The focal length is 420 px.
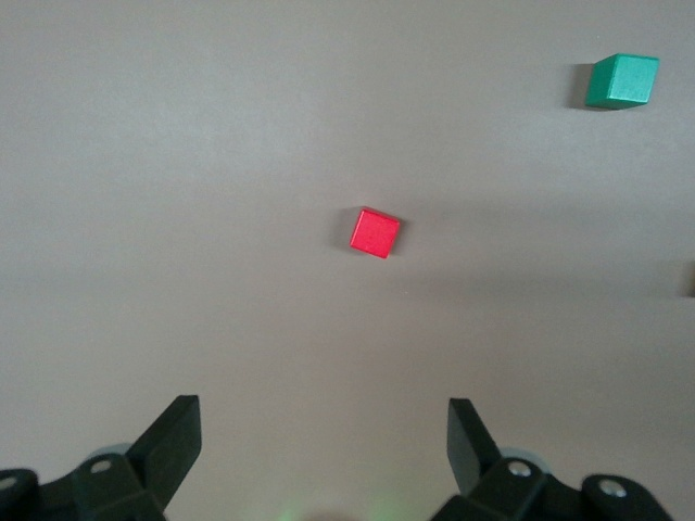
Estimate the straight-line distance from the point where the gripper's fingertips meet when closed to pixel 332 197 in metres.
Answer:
0.428

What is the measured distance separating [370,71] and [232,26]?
0.180m

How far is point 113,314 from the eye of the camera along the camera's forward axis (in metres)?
0.610

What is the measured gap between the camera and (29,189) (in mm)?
572

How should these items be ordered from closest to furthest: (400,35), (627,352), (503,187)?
1. (400,35)
2. (503,187)
3. (627,352)

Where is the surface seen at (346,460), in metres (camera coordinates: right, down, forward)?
(-0.006, 0.305, 0.654)

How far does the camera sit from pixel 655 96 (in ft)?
1.716

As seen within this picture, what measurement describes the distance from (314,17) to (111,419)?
65.1 cm

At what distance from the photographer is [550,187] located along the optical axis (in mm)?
552

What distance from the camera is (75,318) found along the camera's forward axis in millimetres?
613

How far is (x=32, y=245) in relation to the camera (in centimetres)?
59.0

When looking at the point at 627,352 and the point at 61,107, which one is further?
the point at 627,352

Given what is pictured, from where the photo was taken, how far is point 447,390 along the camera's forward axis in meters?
0.622

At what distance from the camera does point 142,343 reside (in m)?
0.619

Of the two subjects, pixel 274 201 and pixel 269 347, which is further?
pixel 269 347

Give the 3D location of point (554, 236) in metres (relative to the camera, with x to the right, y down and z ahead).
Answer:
(0.275, -0.039, 0.566)

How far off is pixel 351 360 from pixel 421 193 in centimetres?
25.9

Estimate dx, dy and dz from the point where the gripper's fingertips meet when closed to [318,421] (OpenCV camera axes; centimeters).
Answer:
(-3.8, 17.6, 47.6)

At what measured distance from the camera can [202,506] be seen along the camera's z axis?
0.682 m

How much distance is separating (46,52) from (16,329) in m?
0.392

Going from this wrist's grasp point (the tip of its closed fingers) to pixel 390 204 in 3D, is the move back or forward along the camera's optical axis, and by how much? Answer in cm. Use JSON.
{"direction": "forward", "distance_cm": 40.0}

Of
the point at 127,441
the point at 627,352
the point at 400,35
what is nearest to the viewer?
the point at 400,35

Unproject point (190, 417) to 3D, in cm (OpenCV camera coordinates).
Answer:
(-5.5, 5.2, 14.4)

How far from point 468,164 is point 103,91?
483 mm

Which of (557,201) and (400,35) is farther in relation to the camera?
(557,201)

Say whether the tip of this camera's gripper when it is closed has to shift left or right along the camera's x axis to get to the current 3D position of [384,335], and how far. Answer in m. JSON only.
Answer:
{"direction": "right", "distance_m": 0.060}

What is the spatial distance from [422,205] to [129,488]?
1.646 ft
